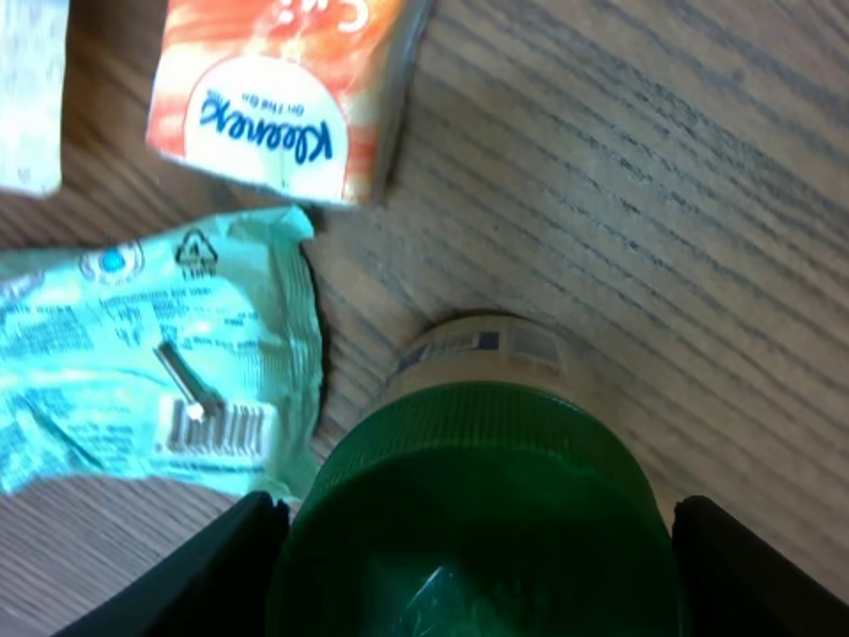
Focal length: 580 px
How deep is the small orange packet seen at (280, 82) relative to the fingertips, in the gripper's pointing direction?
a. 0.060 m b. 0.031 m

a

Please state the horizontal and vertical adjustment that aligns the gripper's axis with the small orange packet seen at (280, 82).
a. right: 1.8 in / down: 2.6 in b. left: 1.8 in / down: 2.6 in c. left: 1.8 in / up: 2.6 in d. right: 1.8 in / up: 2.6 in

c

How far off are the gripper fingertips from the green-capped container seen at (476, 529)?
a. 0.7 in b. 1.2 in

a

